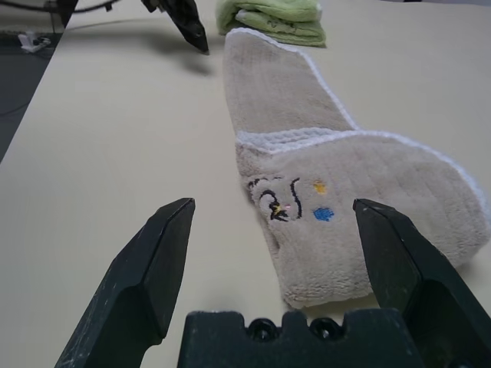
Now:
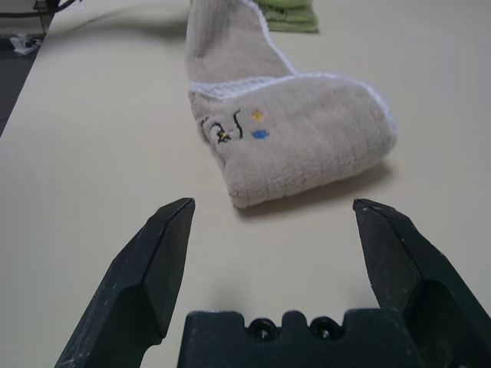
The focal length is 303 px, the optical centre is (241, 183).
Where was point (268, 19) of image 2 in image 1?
[279, 33]
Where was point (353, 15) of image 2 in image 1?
[358, 33]
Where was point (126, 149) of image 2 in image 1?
[144, 146]
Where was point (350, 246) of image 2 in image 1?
hidden
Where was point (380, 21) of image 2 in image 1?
[384, 39]
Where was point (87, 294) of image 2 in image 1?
hidden
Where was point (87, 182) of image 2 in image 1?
[107, 174]
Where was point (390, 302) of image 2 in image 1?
on the gripper
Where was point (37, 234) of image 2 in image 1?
[61, 219]
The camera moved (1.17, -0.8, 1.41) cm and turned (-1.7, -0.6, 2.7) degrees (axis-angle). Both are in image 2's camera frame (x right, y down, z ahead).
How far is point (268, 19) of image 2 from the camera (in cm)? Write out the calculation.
Same point in image 1: (279, 33)
Lens distortion: small
Corrected for the turn = (279, 33) rotated by (1.7, 0.6, -2.7) degrees = (275, 20)
Shift in x = 275 - 268 = 7 px, too small to triangulate
Estimated depth ≈ 47.5 cm
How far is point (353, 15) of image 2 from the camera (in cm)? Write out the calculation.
Same point in image 1: (358, 33)
Lens distortion: small
Corrected for the turn = (358, 33) rotated by (1.7, 0.6, -2.7) degrees = (356, 15)
Shift in x = 356 - 353 = 3 px, too small to triangulate
Estimated depth ≈ 54.0 cm
